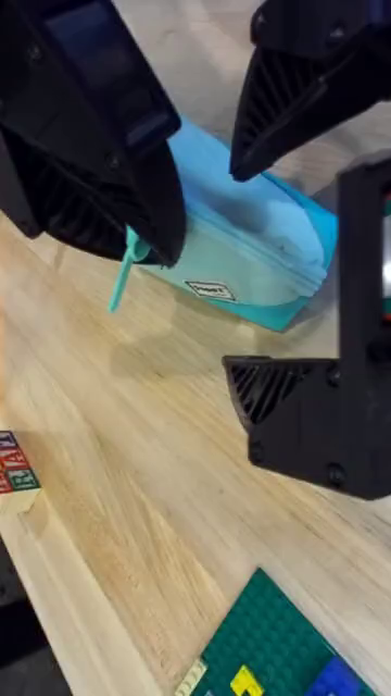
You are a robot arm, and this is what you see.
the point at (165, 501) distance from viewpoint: 11.6in
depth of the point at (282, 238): 8.1in
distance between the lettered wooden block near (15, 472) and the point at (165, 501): 7.2in
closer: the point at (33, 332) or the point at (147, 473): the point at (147, 473)
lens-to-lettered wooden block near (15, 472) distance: 15.4in
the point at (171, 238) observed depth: 6.4in
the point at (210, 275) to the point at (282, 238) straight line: 1.7in
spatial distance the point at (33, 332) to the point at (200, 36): 12.9in
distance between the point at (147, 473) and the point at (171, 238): 8.1in
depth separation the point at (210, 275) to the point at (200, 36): 4.7in
